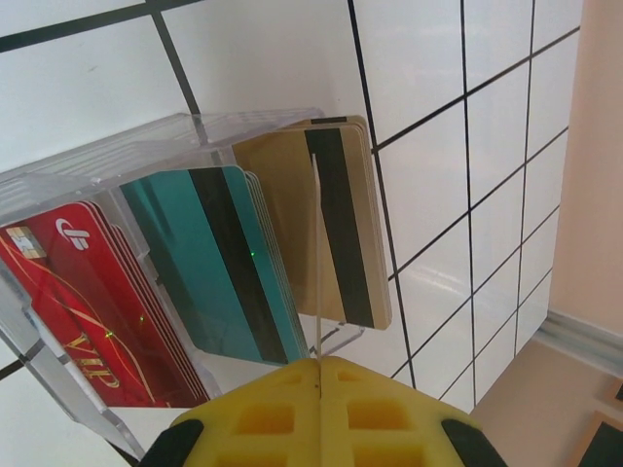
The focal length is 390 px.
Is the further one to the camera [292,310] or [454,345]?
[454,345]

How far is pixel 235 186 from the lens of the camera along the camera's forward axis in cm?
11.5

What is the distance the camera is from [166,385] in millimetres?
142

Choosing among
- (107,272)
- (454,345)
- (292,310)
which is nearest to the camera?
(107,272)

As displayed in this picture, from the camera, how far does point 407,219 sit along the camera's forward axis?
27.8 centimetres

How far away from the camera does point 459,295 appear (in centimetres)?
36.8

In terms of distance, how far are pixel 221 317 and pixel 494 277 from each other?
1.138ft

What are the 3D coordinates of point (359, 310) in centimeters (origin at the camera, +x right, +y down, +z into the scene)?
(2.0, 3.0, 15.8)

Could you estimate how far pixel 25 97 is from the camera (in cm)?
12.5

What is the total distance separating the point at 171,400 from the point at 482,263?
1.063ft

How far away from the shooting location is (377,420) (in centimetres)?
7.1

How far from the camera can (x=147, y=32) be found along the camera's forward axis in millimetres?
142

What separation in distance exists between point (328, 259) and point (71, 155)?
0.101m

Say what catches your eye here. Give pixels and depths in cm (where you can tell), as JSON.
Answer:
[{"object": "thin credit card", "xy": [316, 263], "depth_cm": 15.1}, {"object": "clear tray", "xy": [58, 175]}]

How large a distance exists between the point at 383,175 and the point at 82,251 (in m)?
0.183

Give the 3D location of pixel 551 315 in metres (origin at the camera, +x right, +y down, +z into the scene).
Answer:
(0.378, 0.123, 0.599)

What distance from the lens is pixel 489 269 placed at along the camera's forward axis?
39.5 centimetres

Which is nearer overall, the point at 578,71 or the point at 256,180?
the point at 256,180
